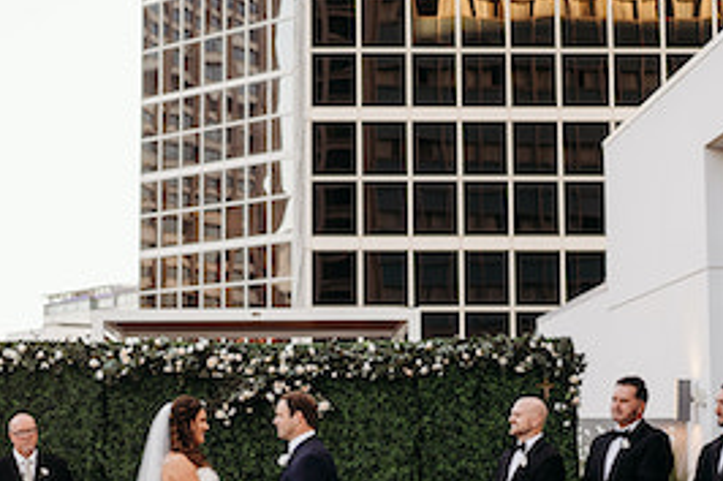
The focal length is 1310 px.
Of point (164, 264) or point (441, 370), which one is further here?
point (164, 264)

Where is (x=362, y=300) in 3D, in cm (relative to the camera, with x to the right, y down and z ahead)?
(2, 178, 3903)

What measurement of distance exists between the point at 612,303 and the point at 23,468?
37.0 ft

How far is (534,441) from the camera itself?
25.0ft

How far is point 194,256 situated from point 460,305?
14257 millimetres

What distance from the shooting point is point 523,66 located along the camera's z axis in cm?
3767

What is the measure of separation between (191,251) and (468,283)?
47.3 ft

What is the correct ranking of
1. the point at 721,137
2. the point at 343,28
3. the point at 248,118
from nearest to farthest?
the point at 721,137 < the point at 343,28 < the point at 248,118

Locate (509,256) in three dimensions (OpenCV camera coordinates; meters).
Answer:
(4.29, 0.49, 38.75)

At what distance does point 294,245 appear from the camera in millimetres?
42350

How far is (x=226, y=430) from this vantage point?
8.59m

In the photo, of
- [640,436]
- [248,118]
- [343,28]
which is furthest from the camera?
[248,118]

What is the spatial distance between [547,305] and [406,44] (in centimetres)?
861

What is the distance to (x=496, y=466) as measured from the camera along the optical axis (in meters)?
8.37

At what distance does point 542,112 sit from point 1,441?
3092cm

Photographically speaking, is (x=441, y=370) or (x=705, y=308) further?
(x=705, y=308)

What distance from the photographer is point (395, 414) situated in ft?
28.5

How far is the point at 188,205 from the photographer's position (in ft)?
163

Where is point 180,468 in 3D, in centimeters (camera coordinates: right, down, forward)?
(-102, 129, 733)

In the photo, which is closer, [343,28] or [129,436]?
[129,436]

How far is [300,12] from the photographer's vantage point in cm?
3838

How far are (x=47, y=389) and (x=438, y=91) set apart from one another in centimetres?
2994

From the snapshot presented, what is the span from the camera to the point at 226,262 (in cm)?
4748
